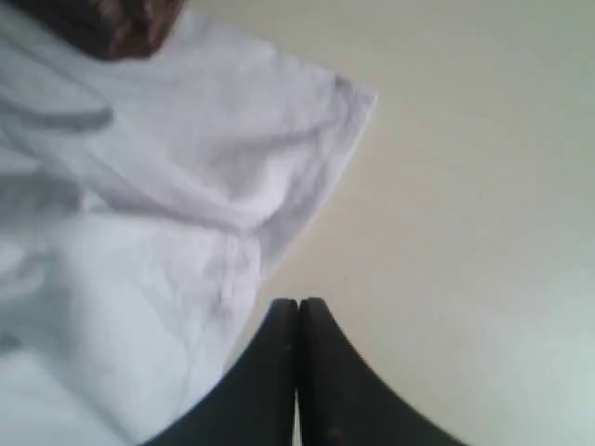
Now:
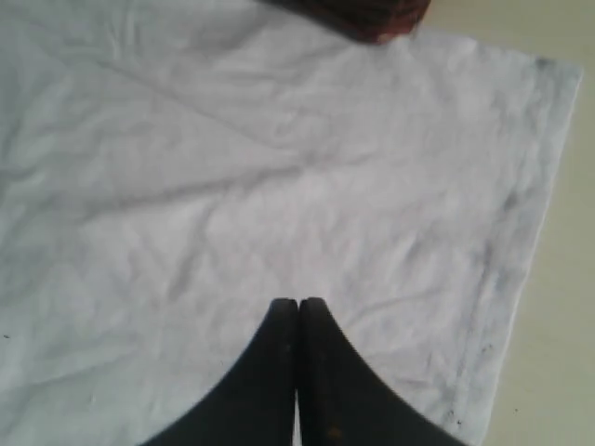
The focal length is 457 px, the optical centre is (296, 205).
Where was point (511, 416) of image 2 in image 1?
[340, 282]
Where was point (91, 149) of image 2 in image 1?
out of view
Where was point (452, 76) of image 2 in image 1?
out of view
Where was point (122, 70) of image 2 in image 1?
out of view
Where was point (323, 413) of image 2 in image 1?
on the gripper
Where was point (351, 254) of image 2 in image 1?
[196, 129]
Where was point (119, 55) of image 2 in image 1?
out of view
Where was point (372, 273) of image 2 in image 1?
[218, 150]
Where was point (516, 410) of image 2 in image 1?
[344, 276]
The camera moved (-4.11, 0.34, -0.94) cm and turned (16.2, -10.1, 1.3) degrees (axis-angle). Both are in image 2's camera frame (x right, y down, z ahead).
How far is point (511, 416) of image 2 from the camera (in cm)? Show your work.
Match in image 1: (340, 282)
Lens distortion: small
Corrected for the turn = (340, 282) rotated by (-16.2, 10.1, -1.3) degrees = (436, 429)
Parallax in x = 436 − 511 = -75 px
Pixels from centre = 436 − 296 = 140 px
Depth = (focal length × move right − pixels from centre × move ahead) / parallax = (457 × (-4.11) − 140 × (-0.94)) / (-75) = (-1878.27 − (-131.6)) / (-75) = -1746.67 / (-75) = 23.3 cm
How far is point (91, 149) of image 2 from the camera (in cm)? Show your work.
Match in image 1: out of view, so can't triangulate
Depth ≈ 28.3 cm
